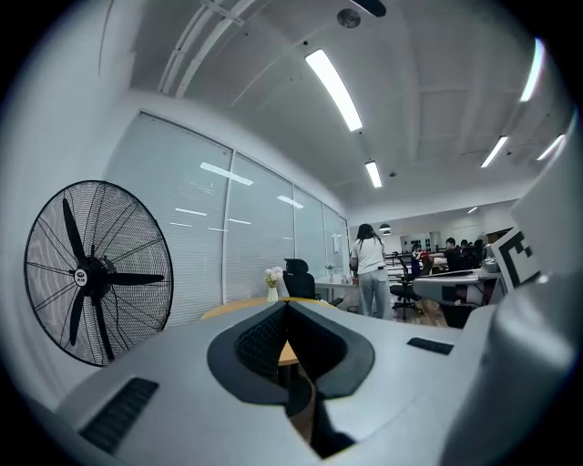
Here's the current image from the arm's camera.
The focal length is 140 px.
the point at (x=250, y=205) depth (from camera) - 61 in
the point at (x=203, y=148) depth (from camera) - 45 in
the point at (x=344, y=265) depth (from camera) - 155 in
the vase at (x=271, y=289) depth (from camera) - 35 in
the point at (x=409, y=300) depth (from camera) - 84 in
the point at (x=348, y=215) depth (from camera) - 195 in
